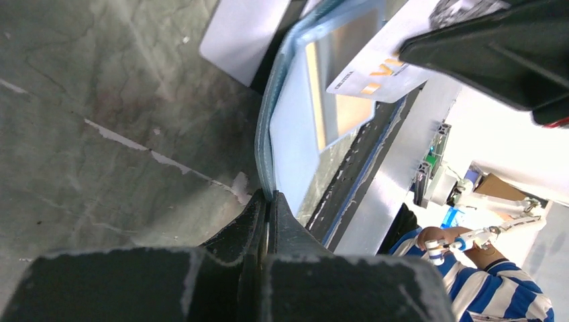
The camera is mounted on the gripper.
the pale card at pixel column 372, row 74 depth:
17.0 centimetres
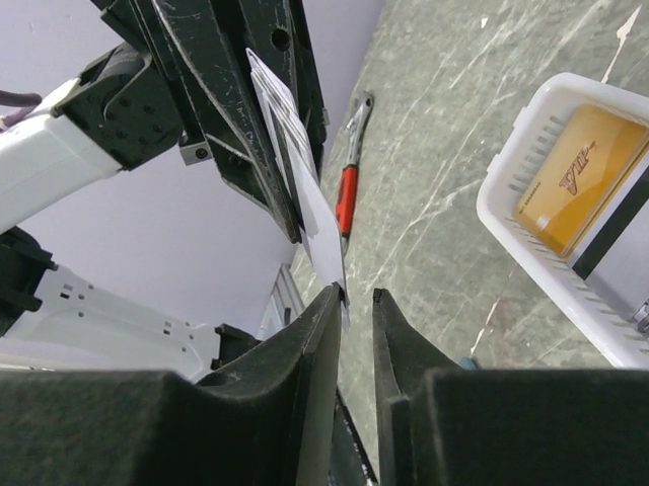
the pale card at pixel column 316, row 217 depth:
17.4 centimetres
